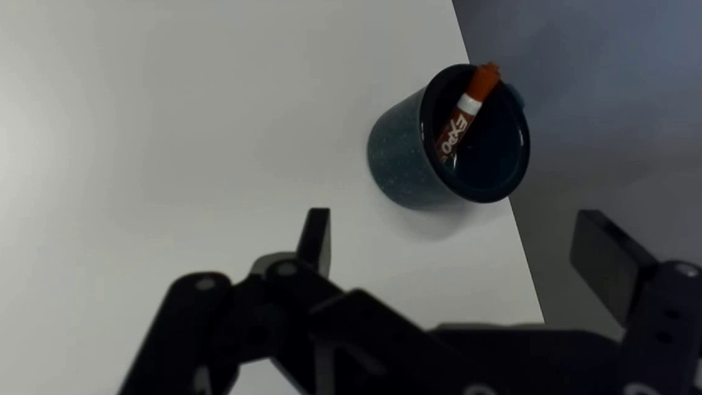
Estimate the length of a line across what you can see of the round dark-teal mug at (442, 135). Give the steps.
Real span ≈ 12.8 cm
Endpoints: (368, 143), (527, 128)
Span in the image = √((527 - 368)² + (143 - 128)²) = 160 px
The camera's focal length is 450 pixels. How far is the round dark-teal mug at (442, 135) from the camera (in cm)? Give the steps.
Distance from the camera = focal length × real span / span in the image = 450 × 12.8 / 160 = 36.0 cm
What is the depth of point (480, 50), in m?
1.28
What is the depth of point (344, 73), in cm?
39.4
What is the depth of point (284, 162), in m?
0.36
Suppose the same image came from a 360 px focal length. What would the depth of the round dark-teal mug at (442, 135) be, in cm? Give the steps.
Distance from the camera = focal length × real span / span in the image = 360 × 12.8 / 160 = 28.8 cm
